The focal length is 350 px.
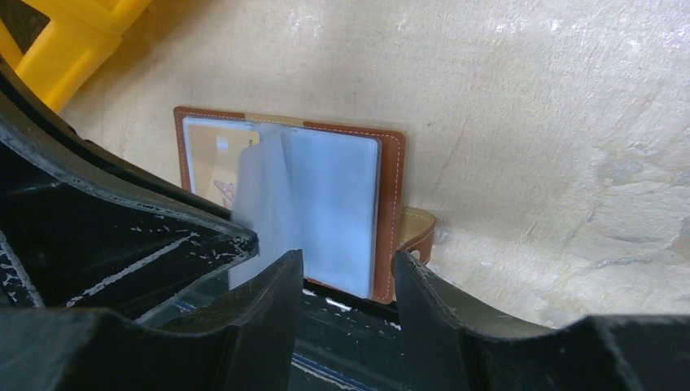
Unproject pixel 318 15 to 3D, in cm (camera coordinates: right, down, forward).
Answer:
(-1.7, -9.4, 17.8)

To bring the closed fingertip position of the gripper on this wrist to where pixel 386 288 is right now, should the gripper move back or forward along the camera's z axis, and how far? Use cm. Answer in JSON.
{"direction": "forward", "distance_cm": 5.8}

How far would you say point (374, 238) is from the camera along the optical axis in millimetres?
197

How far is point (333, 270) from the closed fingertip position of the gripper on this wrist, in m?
0.07

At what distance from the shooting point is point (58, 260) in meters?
0.11

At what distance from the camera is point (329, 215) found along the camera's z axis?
204mm

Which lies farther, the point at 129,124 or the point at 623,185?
the point at 129,124

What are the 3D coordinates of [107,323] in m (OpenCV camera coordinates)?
(-0.024, 0.012, 0.034)

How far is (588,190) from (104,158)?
197mm

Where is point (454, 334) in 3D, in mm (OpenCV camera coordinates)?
(19, 24, 63)

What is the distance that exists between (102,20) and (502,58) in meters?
0.20

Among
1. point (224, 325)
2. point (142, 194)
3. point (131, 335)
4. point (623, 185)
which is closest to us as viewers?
point (131, 335)

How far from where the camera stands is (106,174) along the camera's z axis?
4.56 inches

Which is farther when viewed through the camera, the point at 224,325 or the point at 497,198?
the point at 497,198

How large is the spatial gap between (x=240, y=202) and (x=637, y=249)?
18.2 cm

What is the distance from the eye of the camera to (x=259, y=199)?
0.558 feet

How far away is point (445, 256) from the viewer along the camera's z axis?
0.20 metres

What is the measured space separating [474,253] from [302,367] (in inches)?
6.22

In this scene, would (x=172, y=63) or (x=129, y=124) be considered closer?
(x=172, y=63)

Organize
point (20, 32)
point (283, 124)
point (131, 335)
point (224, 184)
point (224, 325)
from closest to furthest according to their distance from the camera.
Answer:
point (131, 335) < point (224, 325) < point (283, 124) < point (224, 184) < point (20, 32)

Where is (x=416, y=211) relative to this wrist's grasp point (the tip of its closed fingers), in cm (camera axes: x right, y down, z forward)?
(3.7, -2.0, 4.2)

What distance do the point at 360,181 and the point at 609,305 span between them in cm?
13.6

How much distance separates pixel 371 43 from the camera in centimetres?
17.3

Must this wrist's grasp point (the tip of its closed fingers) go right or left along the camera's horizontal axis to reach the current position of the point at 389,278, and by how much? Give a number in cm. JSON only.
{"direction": "right", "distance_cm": 2.4}

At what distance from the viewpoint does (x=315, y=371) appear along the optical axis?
0.843 ft

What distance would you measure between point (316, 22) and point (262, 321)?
156 millimetres

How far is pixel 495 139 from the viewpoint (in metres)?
0.17
